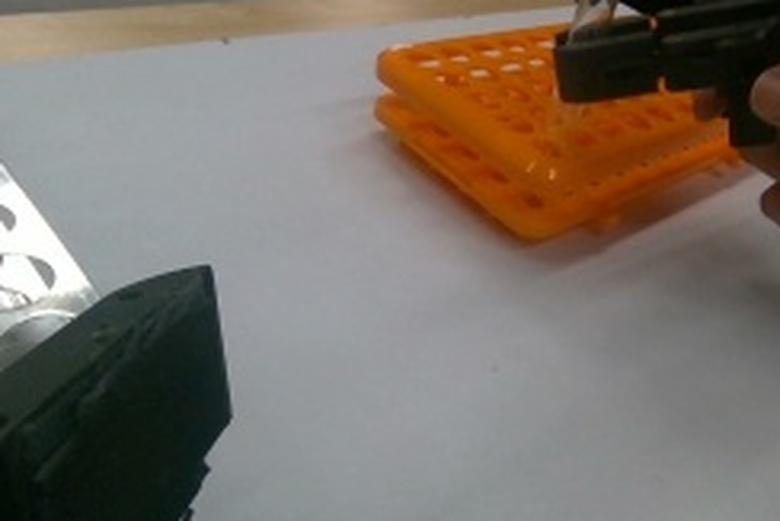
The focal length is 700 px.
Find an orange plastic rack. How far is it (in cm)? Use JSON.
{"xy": [551, 161], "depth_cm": 29.8}
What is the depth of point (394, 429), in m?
0.235
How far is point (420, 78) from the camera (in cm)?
33.1
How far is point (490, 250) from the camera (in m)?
0.324
